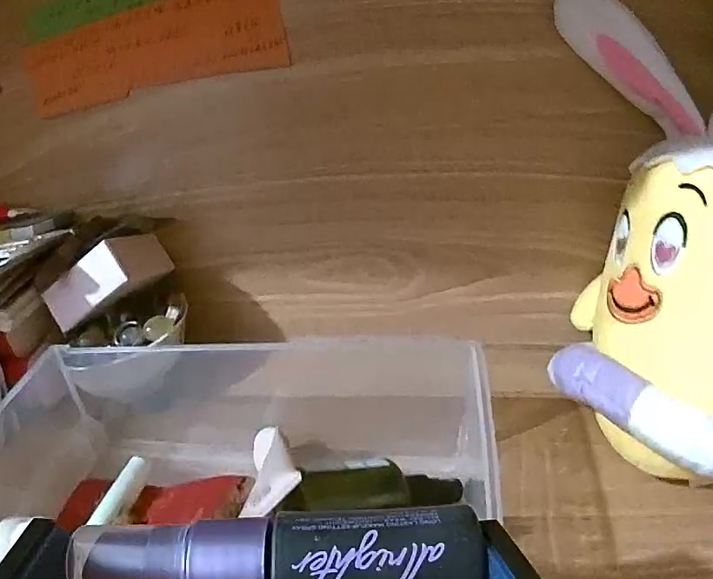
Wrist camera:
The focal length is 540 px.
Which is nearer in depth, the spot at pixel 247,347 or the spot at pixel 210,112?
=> The spot at pixel 247,347.
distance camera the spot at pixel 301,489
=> ~8.3 in.
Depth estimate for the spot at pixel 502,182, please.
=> ~13.5 in.
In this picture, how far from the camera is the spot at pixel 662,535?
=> ~9.0 in.
